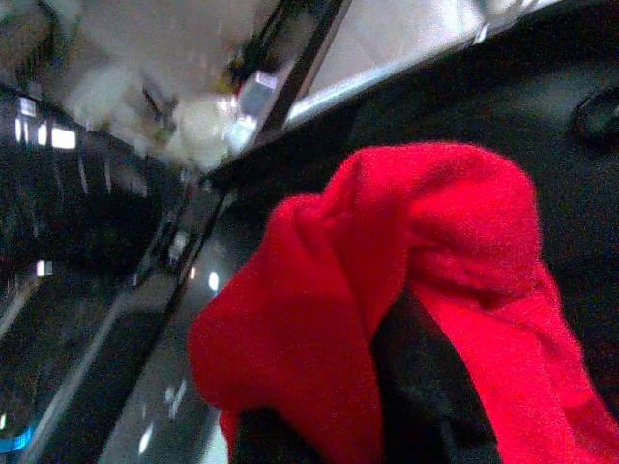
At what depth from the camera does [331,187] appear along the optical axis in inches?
2.97

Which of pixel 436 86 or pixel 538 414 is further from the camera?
pixel 436 86

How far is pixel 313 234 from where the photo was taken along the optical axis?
0.069 metres

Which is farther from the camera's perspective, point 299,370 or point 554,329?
point 554,329

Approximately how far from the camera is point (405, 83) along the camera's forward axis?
292mm

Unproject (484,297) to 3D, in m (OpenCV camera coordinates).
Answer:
(0.039, 0.015, 0.090)

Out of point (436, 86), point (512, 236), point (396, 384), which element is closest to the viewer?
point (396, 384)

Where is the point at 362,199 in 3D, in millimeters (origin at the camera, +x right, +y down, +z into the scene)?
(8, -5, 67)

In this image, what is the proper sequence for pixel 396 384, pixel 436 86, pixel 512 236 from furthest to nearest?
pixel 436 86
pixel 512 236
pixel 396 384

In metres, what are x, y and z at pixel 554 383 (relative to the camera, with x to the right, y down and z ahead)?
(0.066, 0.042, 0.107)

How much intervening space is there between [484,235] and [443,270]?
11mm

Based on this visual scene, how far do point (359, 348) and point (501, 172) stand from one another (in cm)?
5.2

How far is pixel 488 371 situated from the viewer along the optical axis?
86mm

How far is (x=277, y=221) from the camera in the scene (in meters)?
0.071

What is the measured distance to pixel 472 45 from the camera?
0.842 feet

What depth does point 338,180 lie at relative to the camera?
0.246 feet

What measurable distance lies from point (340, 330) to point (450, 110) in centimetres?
26.8

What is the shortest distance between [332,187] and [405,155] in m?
0.015

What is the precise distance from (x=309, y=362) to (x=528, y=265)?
5.8 cm

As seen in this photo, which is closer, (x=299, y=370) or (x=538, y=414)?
(x=299, y=370)

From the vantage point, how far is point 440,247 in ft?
0.261

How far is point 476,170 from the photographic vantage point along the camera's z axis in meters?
0.082
